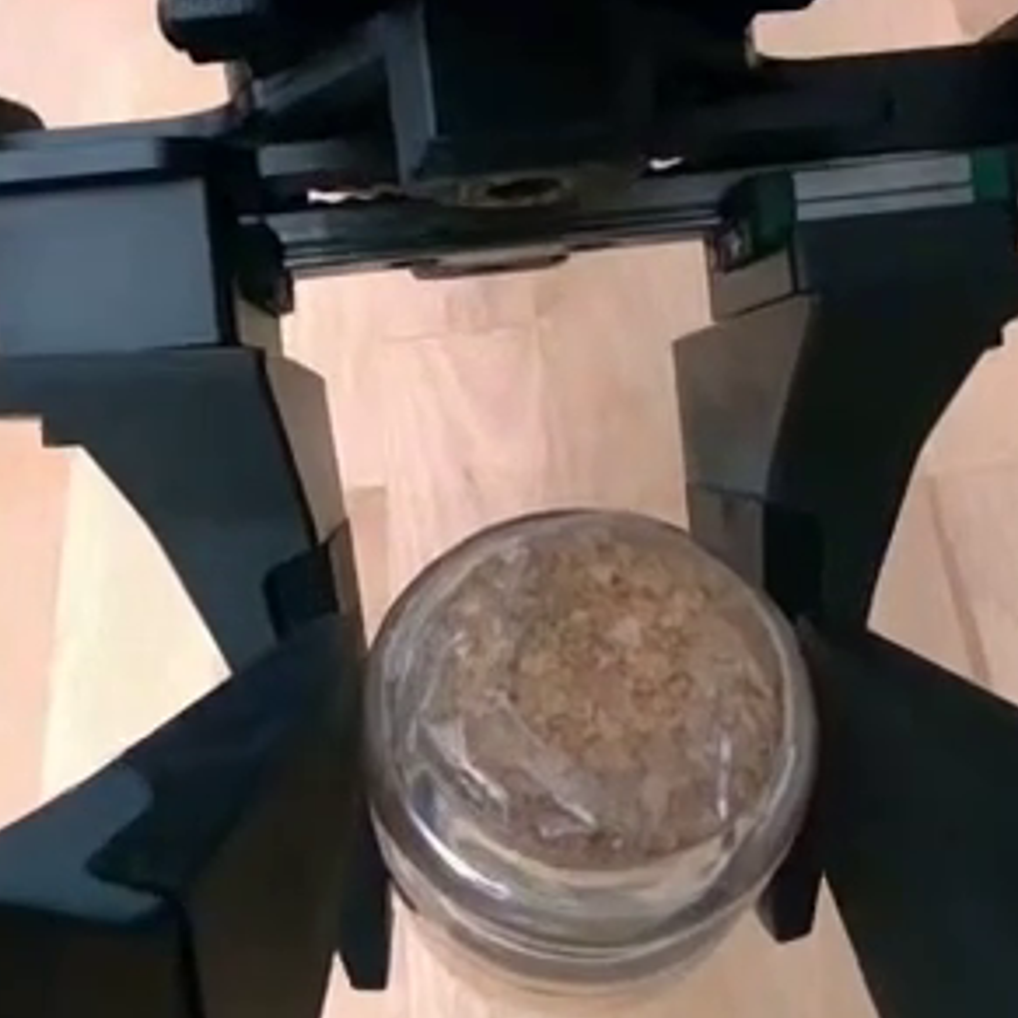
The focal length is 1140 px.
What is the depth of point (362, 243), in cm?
12.1
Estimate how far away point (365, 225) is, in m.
0.120
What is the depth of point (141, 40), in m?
0.406
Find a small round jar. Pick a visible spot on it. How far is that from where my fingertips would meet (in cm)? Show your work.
Where the fingertips would meet: pixel (575, 682), depth: about 11.0 cm
Small round jar: pixel (589, 694), depth: about 9.2 cm
Ahead = object depth - fingertip depth = 9.2 - 11.0 = -1.8 cm
Right of the fingertips: about 0.0 cm
Down from the fingertips: about -0.2 cm
Straight-line distance = sqrt(ahead^2 + right^2 + down^2) = sqrt((-1.8)^2 + 0.0^2 + (-0.2)^2) = 1.8 cm
